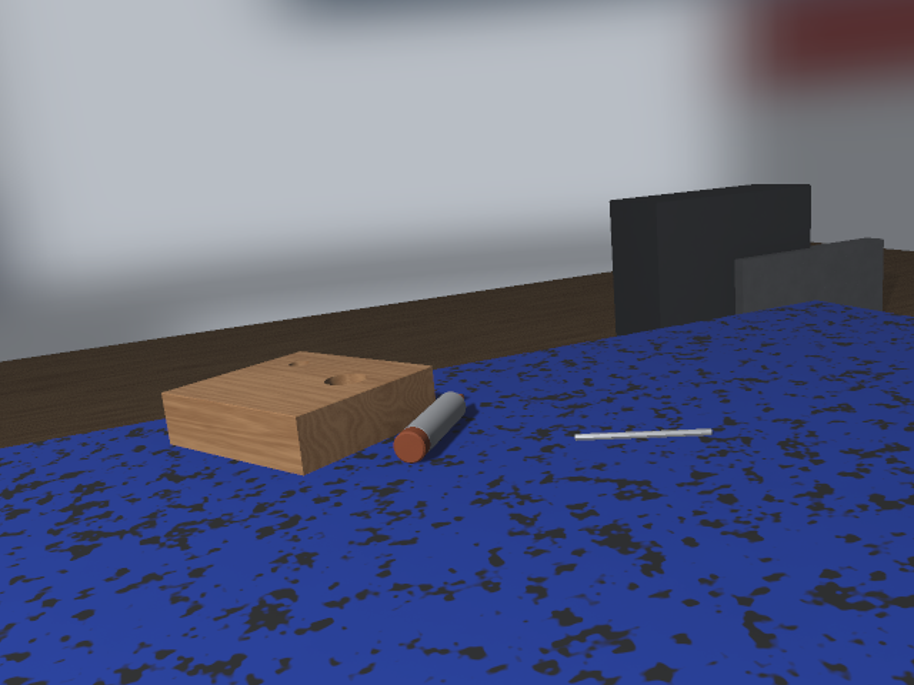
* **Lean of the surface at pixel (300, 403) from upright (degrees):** 90
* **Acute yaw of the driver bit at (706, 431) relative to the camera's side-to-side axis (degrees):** 9
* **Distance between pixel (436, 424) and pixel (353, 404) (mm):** 48
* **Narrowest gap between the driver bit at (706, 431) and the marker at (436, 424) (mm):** 73
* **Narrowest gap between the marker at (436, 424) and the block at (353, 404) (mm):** 6
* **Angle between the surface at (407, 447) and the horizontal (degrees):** 90
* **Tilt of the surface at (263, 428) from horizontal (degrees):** 90
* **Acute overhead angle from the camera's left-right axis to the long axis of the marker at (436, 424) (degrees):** 73
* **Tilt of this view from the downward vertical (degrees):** 78
